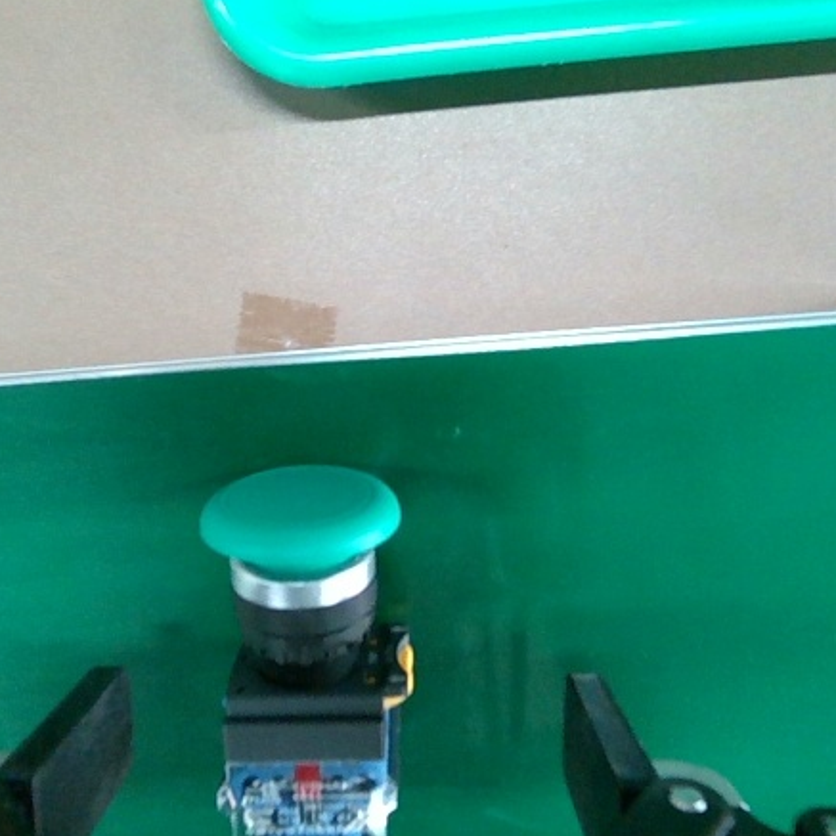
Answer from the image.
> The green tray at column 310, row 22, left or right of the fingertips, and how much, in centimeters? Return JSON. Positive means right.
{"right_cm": -1.4}
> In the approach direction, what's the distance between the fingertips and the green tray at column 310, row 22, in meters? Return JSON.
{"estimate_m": 0.062}
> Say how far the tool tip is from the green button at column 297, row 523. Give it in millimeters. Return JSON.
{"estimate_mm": 45}
